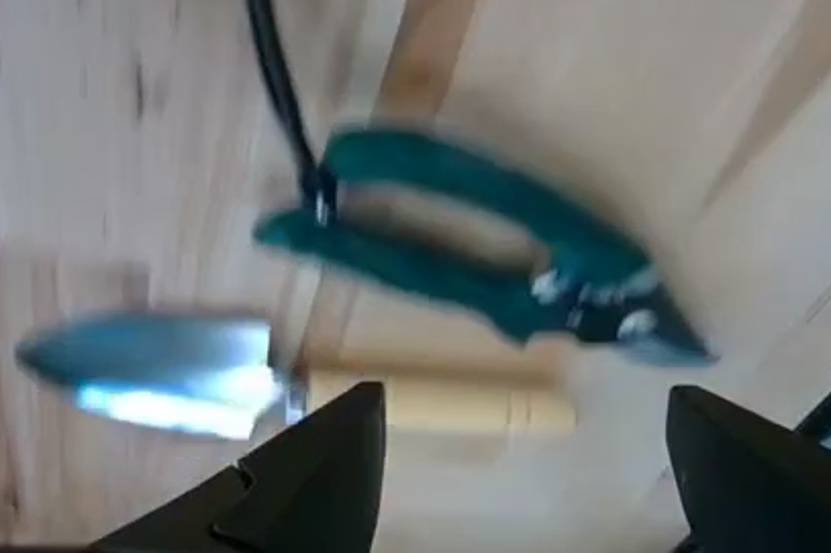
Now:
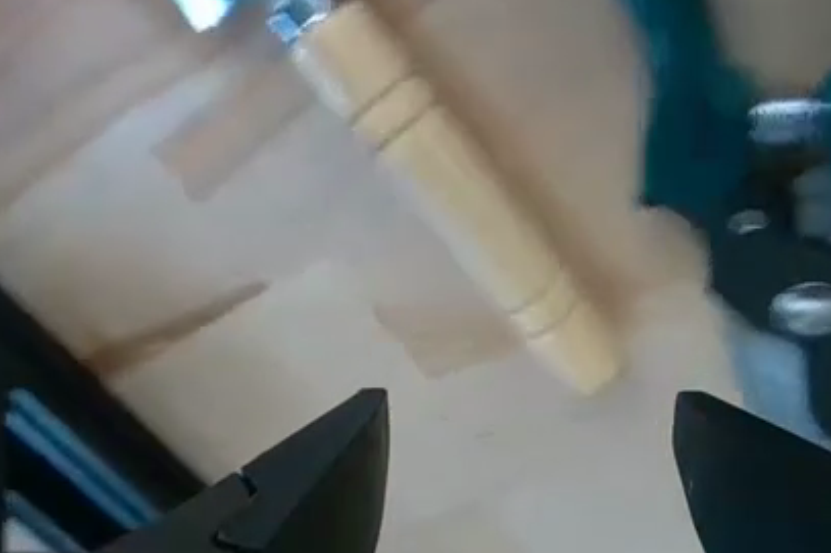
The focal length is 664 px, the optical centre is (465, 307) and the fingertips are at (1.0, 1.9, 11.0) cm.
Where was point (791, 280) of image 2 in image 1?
[619, 320]
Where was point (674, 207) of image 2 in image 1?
[539, 330]
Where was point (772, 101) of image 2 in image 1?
[538, 280]
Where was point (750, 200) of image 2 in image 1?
[567, 313]
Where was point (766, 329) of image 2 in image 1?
[628, 341]
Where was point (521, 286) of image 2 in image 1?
[497, 417]
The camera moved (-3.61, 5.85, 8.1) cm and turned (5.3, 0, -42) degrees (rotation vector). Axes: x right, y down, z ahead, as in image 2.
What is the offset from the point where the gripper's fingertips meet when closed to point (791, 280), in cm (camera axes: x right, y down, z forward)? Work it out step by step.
Match in image 1: (619, 320)
Lens distortion: small
With the camera's turn undone = (619, 320) rotated by (-5.3, 0, 42) degrees = (550, 478)
Shift in x = 550 - 791 = -241 px
Pixels from centre = 550 - 465 = 85 px
Depth = (focal length * move right - pixels from centre * move ahead) / shift = (664 * (-3.61) - 85 * 8.1) / (-241) = (-2397.04 - 688.5) / (-241) = -3085.54 / (-241) = 12.8 cm
Right of the camera = (x - centre x) * depth / focal length = (791 - 465) * 12.8 / 664 = 6.3 cm
Down from the camera = (y - centre y) * depth / focal length = (280 - 307) * 12.8 / 664 = -0.5 cm
Offset = (right, down, depth) - fingertips = (6.3, -0.5, 12.8) - (1.0, 1.9, 11.0) = (5.3, -2.4, 1.8) cm
Between the fingers? no
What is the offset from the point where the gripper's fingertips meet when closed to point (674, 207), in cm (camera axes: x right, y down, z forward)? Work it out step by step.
Match in image 1: (539, 330)
Lens distortion: small
With the camera's turn undone = (539, 330) rotated by (-5.3, 0, 42) degrees = (483, 431)
Shift in y = 431 - 207 = 224 px
Pixels from centre = 431 - 307 = 124 px
Depth = (focal length * move down - pixels from centre * move ahead) / shift = (664 * 5.85 - 124 * 8.1) / 224 = (3884.4 - 1004.4) / 224 = 2880 / 224 = 12.9 cm
Right of the camera = (x - centre x) * depth / focal length = (674 - 465) * 12.9 / 664 = 4.1 cm
Down from the camera = (y - centre y) * depth / focal length = (207 - 307) * 12.9 / 664 = -1.9 cm
Offset = (right, down, depth) - fingertips = (4.1, -1.9, 12.9) - (1.0, 1.9, 11.0) = (3.1, -3.8, 1.9) cm
Between the fingers? no
